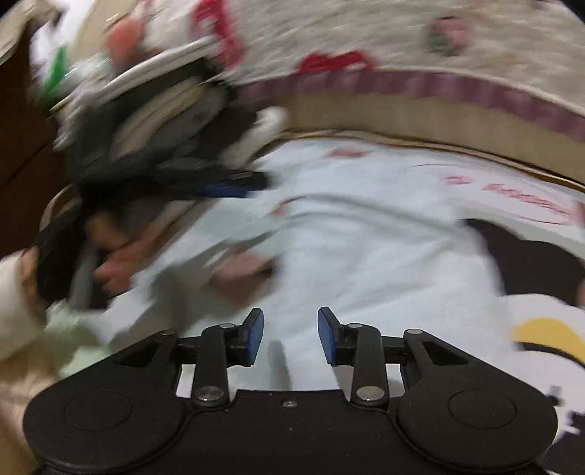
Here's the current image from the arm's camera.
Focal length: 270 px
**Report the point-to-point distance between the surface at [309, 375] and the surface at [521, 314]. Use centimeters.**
I get 19.9 cm.

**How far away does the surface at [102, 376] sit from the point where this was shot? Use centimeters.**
It's 5.3 cm away.

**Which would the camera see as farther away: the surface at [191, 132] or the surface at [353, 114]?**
It would be the surface at [353, 114].

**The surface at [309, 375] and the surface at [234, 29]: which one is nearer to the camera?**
Going with the surface at [309, 375].

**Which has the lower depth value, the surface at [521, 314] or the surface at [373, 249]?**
The surface at [521, 314] is closer to the camera.

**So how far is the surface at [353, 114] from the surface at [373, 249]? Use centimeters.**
31.8 cm or so.

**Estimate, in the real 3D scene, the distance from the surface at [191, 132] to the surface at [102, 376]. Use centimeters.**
It's about 40.6 cm.

